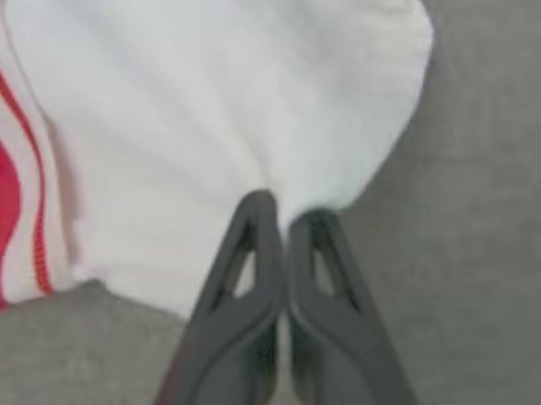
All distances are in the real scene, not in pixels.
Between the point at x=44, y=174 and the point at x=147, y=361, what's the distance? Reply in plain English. A string stretched from the point at x=44, y=174 to the point at x=147, y=361 would measure 2.2 inches.
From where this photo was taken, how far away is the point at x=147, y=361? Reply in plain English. Looking through the camera, the point at x=147, y=361 is about 6.8 inches away.
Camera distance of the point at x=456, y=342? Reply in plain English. In this image, the depth of the point at x=456, y=342 is roughly 6.5 inches.
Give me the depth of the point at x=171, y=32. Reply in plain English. From the lens, the point at x=171, y=32 is about 5.4 inches away.
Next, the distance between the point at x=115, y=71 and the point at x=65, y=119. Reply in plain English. Measured point to point, the point at x=115, y=71 and the point at x=65, y=119 are 0.6 inches apart.
